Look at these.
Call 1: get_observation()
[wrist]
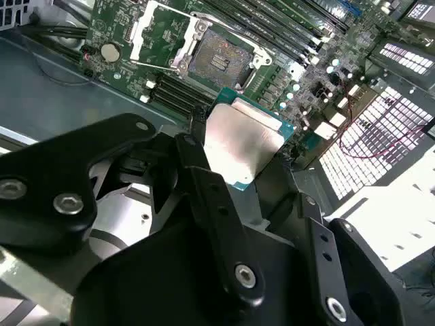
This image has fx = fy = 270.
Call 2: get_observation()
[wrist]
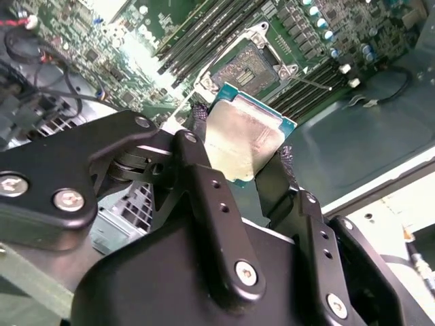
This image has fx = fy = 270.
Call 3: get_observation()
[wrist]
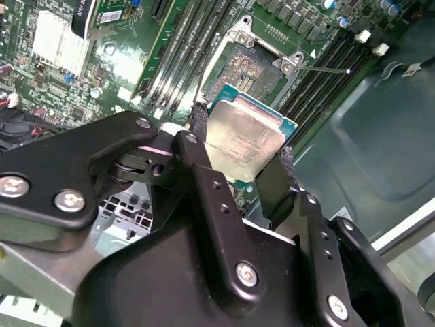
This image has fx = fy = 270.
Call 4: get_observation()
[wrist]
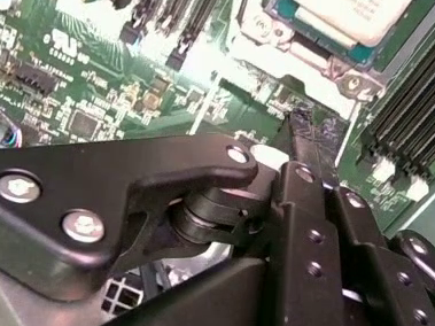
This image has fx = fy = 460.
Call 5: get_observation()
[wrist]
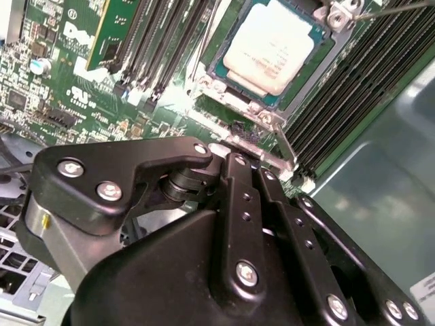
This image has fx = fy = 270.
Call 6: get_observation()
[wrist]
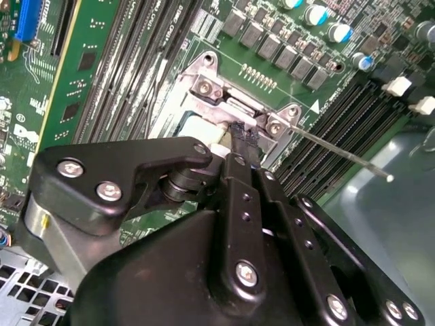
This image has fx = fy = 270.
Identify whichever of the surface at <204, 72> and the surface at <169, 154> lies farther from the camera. My answer is the surface at <204, 72>.
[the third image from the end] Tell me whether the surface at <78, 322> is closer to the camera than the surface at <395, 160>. yes
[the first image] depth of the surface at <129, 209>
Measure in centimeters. 41.1 centimeters or so.
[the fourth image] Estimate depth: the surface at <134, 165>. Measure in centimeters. Estimated at 9.3 centimeters.
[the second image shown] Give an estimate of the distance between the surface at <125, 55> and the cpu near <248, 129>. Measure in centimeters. The distance is about 22.0 centimeters.
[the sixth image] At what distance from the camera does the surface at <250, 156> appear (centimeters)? Looks like 13.9 centimeters.
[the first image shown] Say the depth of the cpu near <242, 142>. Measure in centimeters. 14.8 centimeters or so.
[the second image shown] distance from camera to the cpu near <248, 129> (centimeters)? 14.1 centimeters.
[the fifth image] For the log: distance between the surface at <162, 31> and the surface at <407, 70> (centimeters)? Straight line: 15.2 centimeters.
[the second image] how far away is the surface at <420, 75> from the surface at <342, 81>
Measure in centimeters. The distance is about 7.2 centimeters.
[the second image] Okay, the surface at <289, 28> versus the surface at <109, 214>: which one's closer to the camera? The surface at <289, 28> is the nearer one.
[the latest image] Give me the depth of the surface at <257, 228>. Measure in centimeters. 8.0 centimeters.
